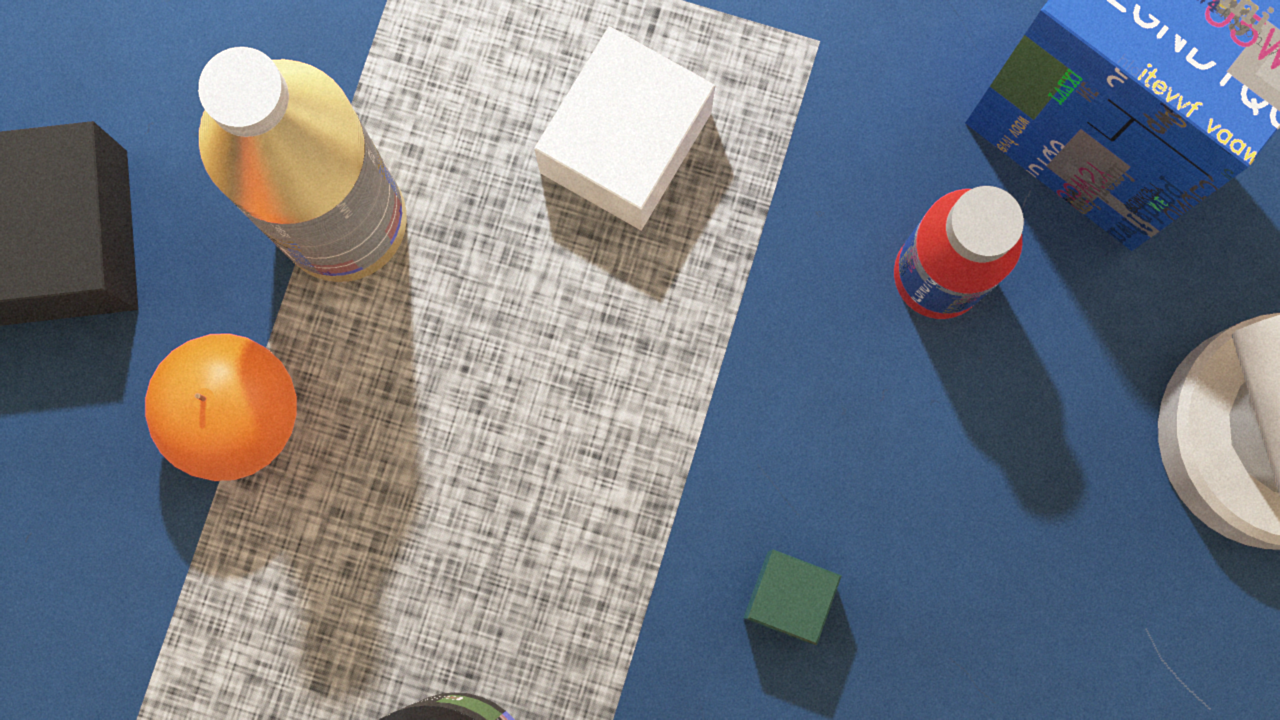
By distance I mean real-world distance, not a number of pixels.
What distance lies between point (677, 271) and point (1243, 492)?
0.280m

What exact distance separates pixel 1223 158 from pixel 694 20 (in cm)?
27.5

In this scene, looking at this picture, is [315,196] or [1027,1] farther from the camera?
[1027,1]

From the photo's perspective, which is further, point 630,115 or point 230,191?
point 630,115

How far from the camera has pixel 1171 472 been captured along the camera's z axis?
756 mm

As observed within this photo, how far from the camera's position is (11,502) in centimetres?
76.5

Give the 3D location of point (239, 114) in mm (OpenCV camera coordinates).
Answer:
(-145, -89, 584)

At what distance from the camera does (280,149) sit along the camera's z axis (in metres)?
0.613

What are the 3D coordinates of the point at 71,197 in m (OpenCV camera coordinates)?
(-0.259, -0.074, 0.735)

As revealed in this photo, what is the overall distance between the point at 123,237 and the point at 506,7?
0.217 meters

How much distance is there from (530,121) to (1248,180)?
1.157 feet

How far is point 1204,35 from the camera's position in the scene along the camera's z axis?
2.096 ft

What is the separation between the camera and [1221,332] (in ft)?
2.478

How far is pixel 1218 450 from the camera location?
73.3 cm

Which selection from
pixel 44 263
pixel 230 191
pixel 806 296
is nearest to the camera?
pixel 230 191

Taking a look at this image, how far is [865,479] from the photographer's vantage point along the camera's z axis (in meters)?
0.766

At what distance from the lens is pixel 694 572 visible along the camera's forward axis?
2.492 ft
